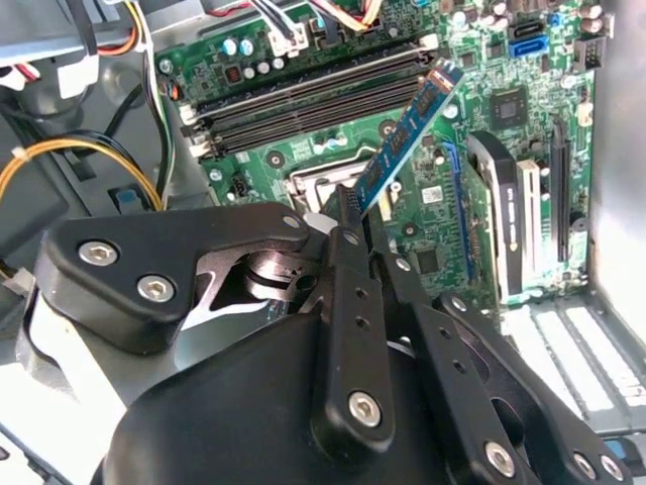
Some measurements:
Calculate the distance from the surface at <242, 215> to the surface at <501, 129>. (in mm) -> Approximately 200 mm.
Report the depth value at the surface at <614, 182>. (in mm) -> Roughly 239 mm from the viewpoint.
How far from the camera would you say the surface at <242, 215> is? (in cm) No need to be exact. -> The surface at <242, 215> sits about 11 cm away.
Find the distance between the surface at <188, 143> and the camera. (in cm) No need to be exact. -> The surface at <188, 143> sits about 25 cm away.
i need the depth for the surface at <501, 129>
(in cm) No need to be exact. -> About 25 cm from the camera.
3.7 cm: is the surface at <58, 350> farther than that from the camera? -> Yes
